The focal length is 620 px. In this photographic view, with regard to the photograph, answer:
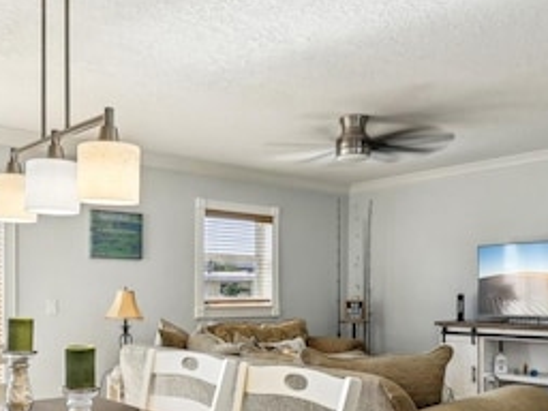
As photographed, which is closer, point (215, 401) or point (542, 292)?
point (215, 401)

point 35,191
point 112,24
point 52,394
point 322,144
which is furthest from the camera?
point 322,144

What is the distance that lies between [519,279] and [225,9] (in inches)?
152

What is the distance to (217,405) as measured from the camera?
1877 mm

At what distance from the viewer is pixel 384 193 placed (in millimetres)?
6962

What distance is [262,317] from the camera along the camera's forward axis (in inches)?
243

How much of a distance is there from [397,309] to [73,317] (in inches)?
136

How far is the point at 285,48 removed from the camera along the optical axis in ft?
10.8

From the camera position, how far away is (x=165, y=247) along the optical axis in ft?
18.2

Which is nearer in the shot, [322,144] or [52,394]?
[52,394]

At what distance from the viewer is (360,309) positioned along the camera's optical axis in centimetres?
665

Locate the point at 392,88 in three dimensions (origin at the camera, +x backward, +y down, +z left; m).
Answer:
(-3.97, -0.66, -0.67)

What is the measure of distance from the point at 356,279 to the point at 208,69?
407 centimetres

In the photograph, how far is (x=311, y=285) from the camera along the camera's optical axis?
6.76 m

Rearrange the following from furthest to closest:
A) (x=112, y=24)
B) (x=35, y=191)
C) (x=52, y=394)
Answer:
(x=52, y=394) > (x=112, y=24) > (x=35, y=191)

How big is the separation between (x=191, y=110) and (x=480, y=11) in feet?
6.25

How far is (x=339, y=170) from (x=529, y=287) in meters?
2.02

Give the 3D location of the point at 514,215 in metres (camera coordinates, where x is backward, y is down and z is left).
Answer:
(-5.98, 0.13, -2.11)

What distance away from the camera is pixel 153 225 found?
5.46m

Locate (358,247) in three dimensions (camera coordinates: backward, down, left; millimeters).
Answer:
(-7088, 498, -897)

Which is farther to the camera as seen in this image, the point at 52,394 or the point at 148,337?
the point at 148,337

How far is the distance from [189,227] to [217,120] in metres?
1.50

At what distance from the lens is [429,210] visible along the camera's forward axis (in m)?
6.58
